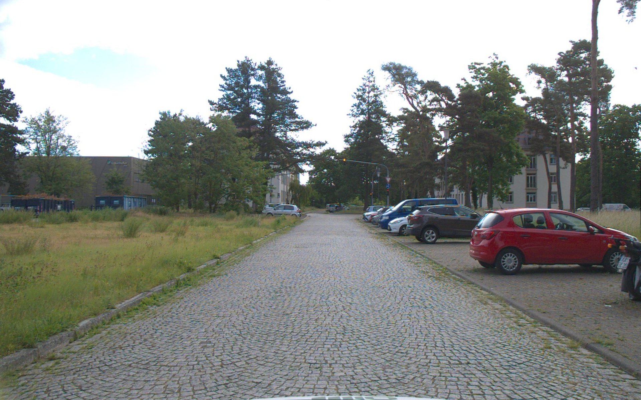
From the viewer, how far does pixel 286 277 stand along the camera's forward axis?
11.6m

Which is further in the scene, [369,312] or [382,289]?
[382,289]

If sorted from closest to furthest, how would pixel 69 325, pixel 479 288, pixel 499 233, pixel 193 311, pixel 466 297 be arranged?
1. pixel 69 325
2. pixel 193 311
3. pixel 466 297
4. pixel 479 288
5. pixel 499 233

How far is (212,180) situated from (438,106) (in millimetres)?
25496

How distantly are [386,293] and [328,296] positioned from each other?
114cm

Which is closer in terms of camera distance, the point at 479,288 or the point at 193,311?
the point at 193,311

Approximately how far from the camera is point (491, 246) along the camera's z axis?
12.5 metres

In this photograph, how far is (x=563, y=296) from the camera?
9.62 metres

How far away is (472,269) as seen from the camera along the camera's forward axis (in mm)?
13727

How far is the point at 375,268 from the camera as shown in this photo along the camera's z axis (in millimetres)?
13283

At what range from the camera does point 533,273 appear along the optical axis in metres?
12.8

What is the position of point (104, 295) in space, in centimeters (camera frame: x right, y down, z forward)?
(-354, 151, 862)

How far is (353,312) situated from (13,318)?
4.33m

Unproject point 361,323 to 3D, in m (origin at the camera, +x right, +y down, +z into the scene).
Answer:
(0.47, 1.57, 7.02)

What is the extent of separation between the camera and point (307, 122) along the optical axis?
7886cm

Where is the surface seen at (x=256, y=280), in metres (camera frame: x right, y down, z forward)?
(-1.48, 1.71, 11.56)

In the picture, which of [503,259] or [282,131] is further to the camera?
[282,131]

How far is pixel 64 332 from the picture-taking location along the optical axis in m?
6.39

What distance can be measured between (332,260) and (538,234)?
5511mm

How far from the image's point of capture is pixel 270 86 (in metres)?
74.6

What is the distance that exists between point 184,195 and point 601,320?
46997 millimetres

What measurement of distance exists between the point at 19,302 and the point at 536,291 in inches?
339

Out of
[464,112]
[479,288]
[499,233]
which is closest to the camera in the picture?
[479,288]
